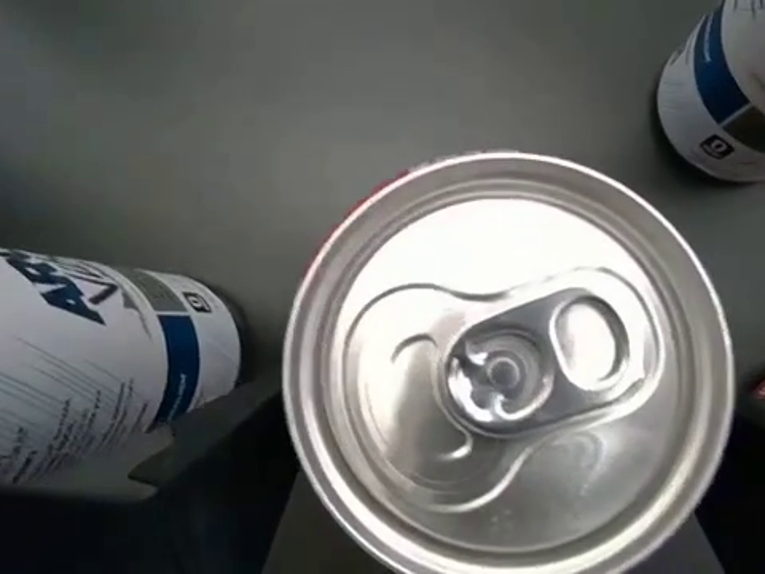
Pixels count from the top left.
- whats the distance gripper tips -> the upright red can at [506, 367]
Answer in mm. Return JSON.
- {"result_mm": 38}
